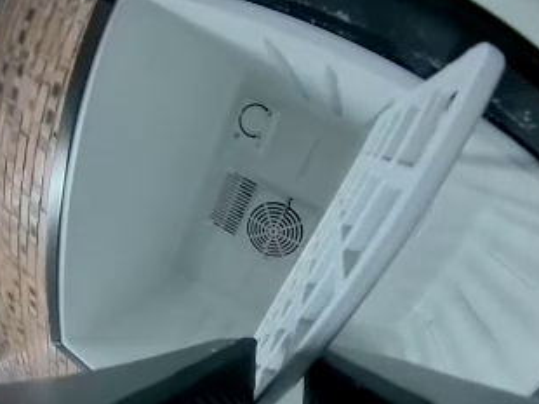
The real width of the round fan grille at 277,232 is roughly 3.2 in.
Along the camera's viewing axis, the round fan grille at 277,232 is 14.1 in out.
